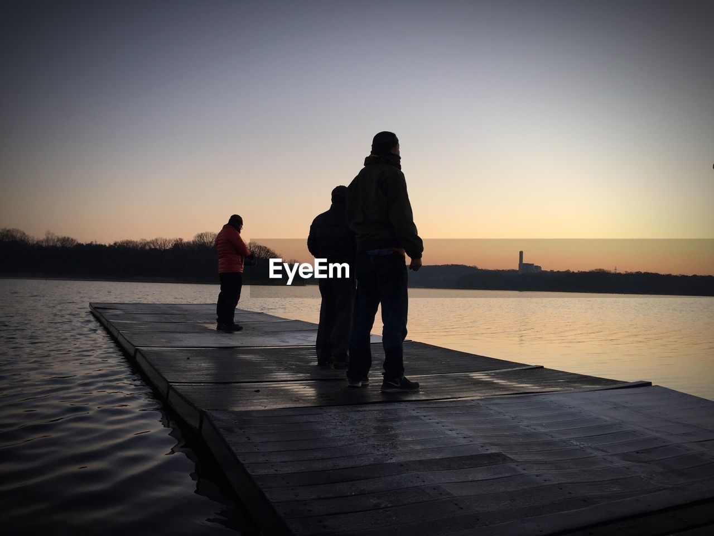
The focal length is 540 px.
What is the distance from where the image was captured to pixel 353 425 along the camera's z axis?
3686 mm

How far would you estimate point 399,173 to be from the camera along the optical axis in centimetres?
453

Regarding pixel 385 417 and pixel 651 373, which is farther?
pixel 651 373

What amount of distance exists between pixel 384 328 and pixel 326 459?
175cm

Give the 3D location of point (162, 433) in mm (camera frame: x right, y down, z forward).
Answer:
(-1701, 1443, 4750)

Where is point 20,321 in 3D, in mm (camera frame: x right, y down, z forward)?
(-9445, 1495, 15273)

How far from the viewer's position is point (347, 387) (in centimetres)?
496

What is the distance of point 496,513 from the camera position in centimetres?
248

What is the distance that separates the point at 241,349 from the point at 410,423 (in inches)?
189

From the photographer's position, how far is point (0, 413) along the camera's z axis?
5141mm

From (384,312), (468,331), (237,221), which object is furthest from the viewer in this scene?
(468,331)

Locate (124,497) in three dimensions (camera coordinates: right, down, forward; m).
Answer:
(-1.40, 1.38, 3.28)

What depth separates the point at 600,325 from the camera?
25.7m

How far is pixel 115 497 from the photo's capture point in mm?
3262

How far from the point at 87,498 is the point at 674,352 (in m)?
16.2

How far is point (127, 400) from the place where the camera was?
5965 mm

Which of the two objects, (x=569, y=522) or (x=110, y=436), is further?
(x=110, y=436)

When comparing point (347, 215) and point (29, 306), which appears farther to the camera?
point (29, 306)

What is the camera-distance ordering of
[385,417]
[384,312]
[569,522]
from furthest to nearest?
1. [384,312]
2. [385,417]
3. [569,522]

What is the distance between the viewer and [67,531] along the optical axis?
110 inches

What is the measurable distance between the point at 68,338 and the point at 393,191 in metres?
9.95

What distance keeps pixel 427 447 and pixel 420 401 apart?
113cm

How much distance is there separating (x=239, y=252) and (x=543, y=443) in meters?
7.36
